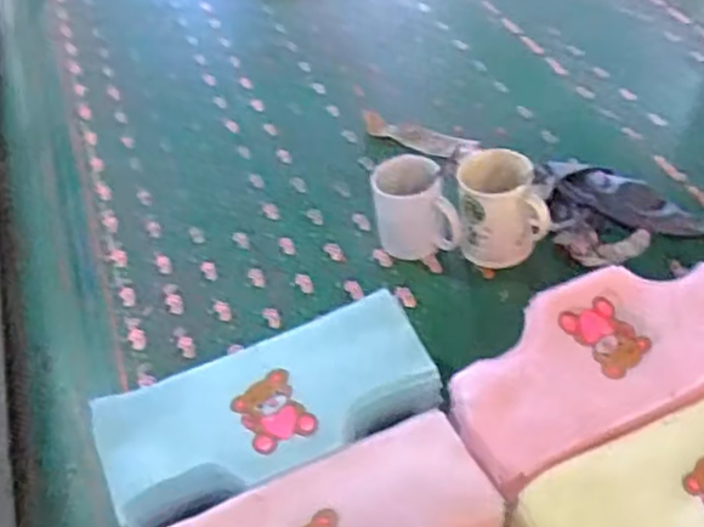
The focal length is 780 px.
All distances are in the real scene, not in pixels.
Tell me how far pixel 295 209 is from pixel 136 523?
1.711ft

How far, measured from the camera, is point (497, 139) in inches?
44.91

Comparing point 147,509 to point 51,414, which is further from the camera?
point 51,414

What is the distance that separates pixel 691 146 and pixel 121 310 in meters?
0.786

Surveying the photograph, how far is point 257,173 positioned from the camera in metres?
1.174

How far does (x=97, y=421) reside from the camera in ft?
2.586

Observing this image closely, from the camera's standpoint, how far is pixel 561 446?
660 mm

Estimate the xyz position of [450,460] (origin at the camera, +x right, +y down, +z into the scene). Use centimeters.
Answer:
(8.6, 17.2, 66.3)

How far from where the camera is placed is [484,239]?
91.1 centimetres

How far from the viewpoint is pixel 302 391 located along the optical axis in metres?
0.738

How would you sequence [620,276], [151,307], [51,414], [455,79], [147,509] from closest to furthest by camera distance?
[147,509], [620,276], [51,414], [151,307], [455,79]

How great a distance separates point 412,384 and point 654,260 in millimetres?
363

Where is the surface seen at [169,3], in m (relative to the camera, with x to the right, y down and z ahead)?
(-0.362, -0.518, 1.667)

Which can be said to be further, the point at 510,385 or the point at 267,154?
the point at 267,154

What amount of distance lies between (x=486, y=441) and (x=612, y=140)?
0.582m

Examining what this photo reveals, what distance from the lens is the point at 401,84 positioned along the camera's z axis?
4.224 ft

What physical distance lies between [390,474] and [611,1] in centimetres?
111.4

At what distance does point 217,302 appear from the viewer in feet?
3.168

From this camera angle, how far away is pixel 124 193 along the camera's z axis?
3.862 ft

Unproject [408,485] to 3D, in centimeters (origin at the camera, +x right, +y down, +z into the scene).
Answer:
(4.8, 19.0, 65.1)

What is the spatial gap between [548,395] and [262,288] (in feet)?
1.363

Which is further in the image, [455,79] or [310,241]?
[455,79]

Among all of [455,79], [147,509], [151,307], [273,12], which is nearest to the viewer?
[147,509]
